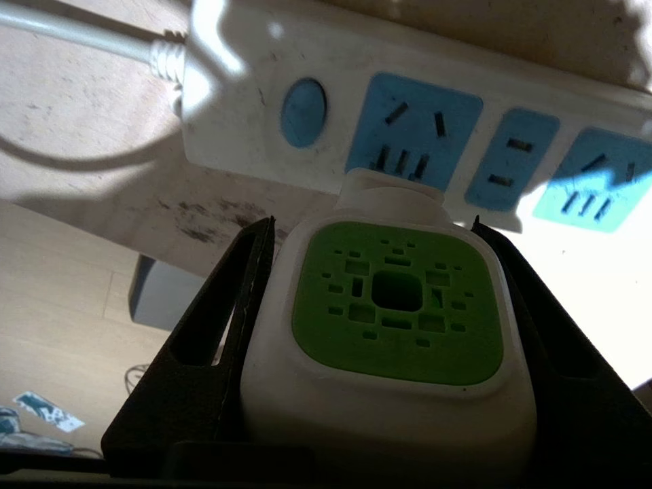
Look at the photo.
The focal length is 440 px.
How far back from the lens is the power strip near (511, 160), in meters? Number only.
0.141
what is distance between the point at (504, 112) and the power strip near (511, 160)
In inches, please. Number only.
0.7
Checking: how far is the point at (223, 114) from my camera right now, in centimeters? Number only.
13.5
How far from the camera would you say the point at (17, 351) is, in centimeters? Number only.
128.0
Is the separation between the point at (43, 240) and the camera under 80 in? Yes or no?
Yes
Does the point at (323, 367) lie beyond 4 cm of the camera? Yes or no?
Yes
